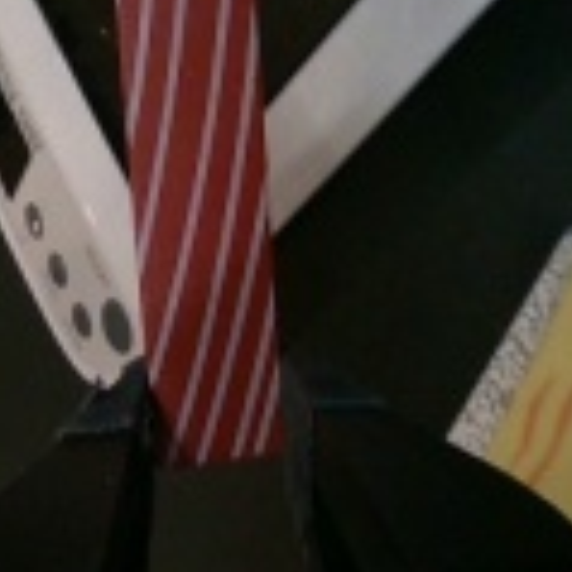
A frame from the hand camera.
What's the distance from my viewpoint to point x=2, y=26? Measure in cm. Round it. 23
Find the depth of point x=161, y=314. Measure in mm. 131
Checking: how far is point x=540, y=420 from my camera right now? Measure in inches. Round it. 7
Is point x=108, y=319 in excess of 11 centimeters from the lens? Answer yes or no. yes
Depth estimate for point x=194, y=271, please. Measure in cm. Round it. 13
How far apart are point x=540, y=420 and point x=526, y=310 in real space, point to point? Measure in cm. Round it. 2
